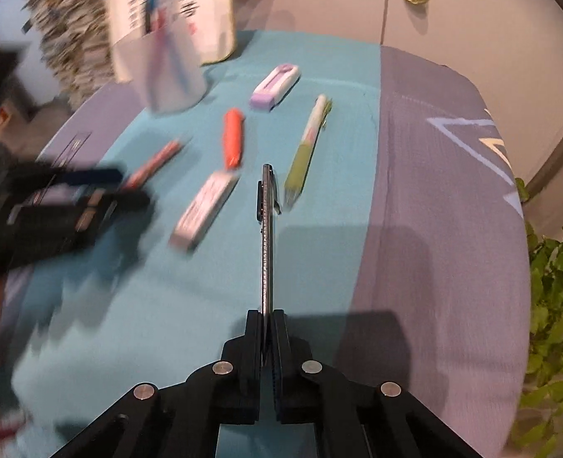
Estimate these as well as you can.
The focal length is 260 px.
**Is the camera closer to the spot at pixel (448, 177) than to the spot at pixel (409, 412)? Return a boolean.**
false

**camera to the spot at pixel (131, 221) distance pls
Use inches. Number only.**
6.4

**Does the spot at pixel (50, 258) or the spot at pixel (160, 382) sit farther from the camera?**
spot at pixel (160, 382)

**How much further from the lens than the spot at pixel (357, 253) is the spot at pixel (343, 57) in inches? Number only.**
5.2

